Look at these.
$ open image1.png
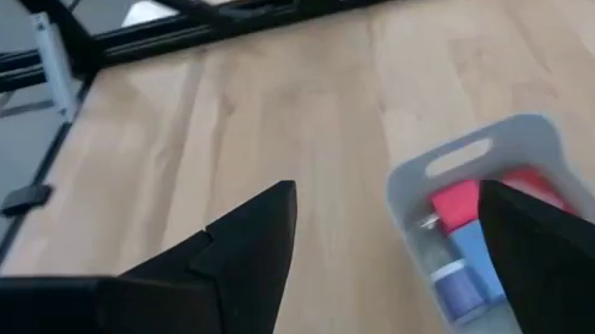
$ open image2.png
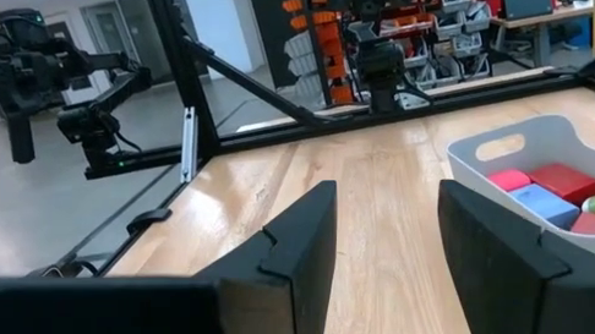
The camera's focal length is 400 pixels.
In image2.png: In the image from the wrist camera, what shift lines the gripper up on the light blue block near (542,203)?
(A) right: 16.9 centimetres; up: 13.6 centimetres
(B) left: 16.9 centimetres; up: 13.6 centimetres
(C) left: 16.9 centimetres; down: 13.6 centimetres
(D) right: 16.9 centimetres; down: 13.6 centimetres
D
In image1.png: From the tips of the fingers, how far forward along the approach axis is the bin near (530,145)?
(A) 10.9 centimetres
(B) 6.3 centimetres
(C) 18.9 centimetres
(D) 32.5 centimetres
C
